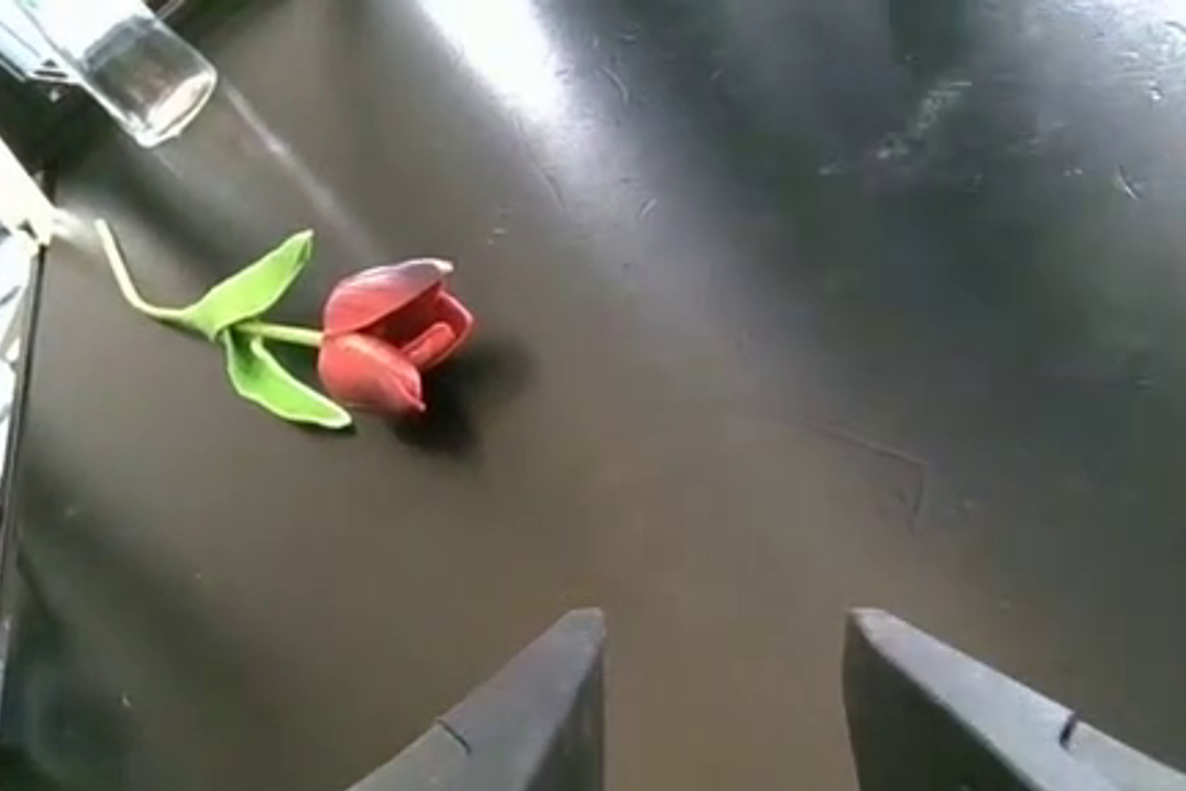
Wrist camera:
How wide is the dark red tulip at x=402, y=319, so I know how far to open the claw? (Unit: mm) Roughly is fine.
41 mm
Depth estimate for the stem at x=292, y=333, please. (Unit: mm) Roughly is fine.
300 mm
